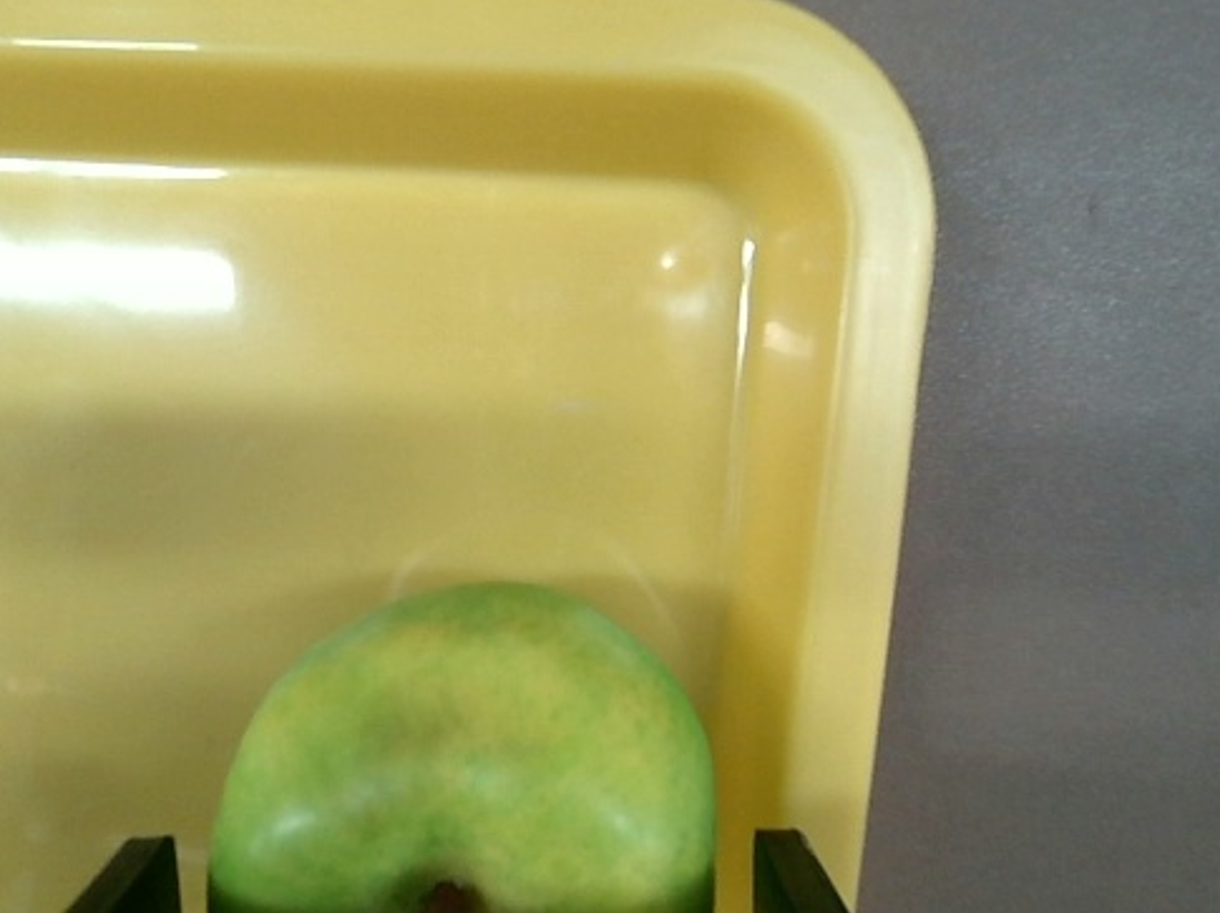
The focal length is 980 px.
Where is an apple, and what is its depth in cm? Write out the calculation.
Location: (461, 881)
Edges: (212, 840), (713, 840)
Apparent span = 713 - 212 = 501 px
Real span: about 7.0 cm
Distance = focal length * real span / apparent span = 980 * 7.0 / 501 = 13.7 cm
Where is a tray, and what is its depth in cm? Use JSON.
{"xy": [182, 318], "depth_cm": 18.6}
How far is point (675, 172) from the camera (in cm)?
16.8
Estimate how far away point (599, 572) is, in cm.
18.5
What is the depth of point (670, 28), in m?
0.144
